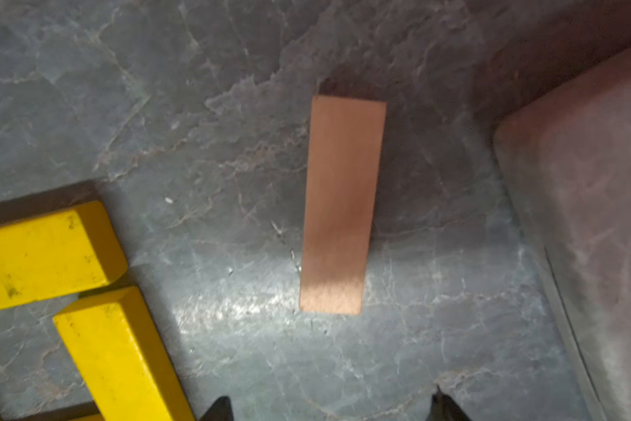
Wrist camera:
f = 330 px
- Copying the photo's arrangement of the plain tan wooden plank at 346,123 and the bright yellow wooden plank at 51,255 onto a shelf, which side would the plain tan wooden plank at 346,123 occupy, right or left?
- Right
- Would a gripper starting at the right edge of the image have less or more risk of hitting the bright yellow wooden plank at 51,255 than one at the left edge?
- Less
